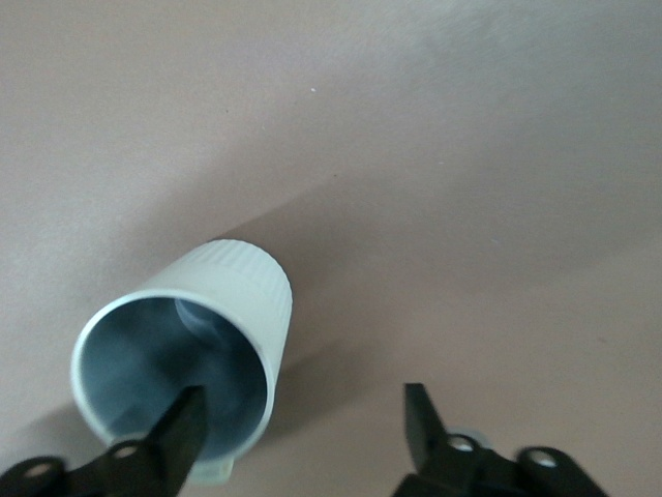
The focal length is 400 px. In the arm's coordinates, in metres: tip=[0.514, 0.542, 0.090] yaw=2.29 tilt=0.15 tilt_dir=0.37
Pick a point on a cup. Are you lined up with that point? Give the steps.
Cup: pixel (208, 323)
Going straight down, the gripper lands at: (321, 310)
Offset right in the picture: about -0.060 m
Offset up in the picture: about 0.004 m
Picture right, in the arm's axes = (cos(yaw), sin(yaw)) = (cos(2.29), sin(2.29)) = (-0.659, 0.752)
Picture up, in the arm's axes = (-sin(yaw), cos(yaw)) = (-0.752, -0.659)
Move = offset right * picture right + offset up * picture up = -0.060 * (-0.659, 0.752) + 0.004 * (-0.752, -0.659) = (0.037, -0.048) m
Target = tip + move = (0.514, 0.542) + (0.037, -0.048) = (0.551, 0.494) m
Distance to move = sqrt(0.037^2 + (-0.048)^2) = 0.061 m
Lined up (within 0.02 m)? 0.061 >= 0.02, so no
